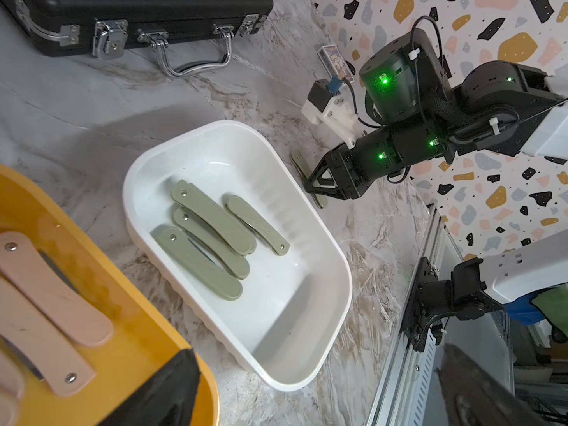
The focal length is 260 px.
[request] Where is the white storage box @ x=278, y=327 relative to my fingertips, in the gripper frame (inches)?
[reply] The fingertips will meet the white storage box @ x=278, y=327 after a gripper-frame move of 1.9 in to the left, 6.6 in down and 6.1 in forward.
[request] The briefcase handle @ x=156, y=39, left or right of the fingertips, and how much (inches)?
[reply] Taken left-right from the claw, the briefcase handle @ x=156, y=39 is located 6.8 in to the left.
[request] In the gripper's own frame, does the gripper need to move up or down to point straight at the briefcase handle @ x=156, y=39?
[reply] To aim directly at the briefcase handle @ x=156, y=39, the end effector must shift, in its own frame, up.
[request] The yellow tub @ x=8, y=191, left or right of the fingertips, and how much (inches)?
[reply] Taken left-right from the claw, the yellow tub @ x=8, y=191 is located 7.5 in to the left.
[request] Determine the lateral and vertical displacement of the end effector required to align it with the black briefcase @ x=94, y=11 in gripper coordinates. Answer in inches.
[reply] The sideways and vertical offset from the gripper's axis to the black briefcase @ x=94, y=11 is 7.4 in to the left and 5.1 in up.
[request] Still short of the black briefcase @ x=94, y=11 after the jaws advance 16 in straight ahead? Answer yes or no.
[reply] no
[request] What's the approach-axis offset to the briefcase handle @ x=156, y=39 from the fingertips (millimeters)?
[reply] The approach-axis offset between the TCP and the briefcase handle @ x=156, y=39 is 264 mm.
